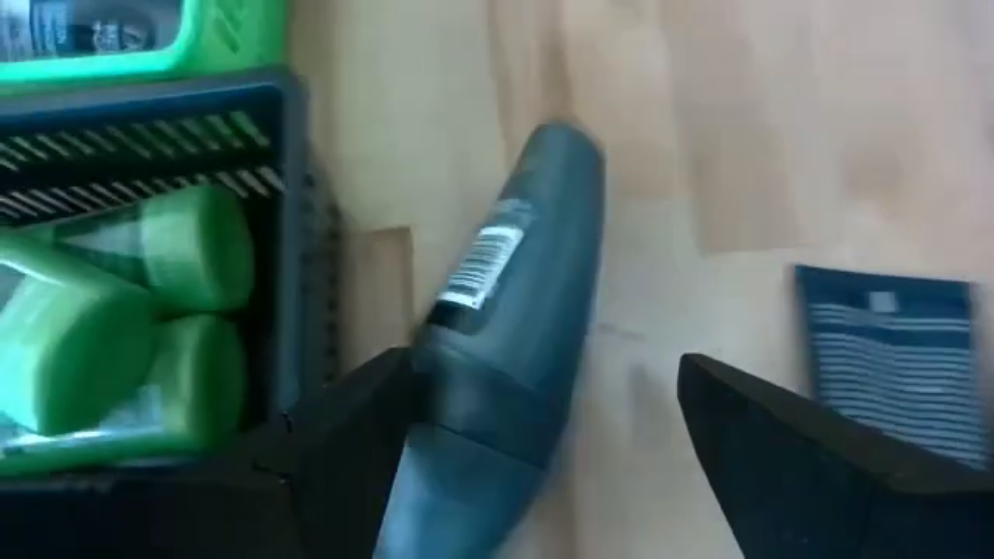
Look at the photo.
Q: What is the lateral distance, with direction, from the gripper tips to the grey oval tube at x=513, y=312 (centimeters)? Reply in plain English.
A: Should be 0.7 cm left.
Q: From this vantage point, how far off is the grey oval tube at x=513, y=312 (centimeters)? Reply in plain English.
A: It's about 11.0 cm away.
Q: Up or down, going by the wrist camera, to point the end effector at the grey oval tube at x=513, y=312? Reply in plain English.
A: Head up to aim at the grey oval tube at x=513, y=312.
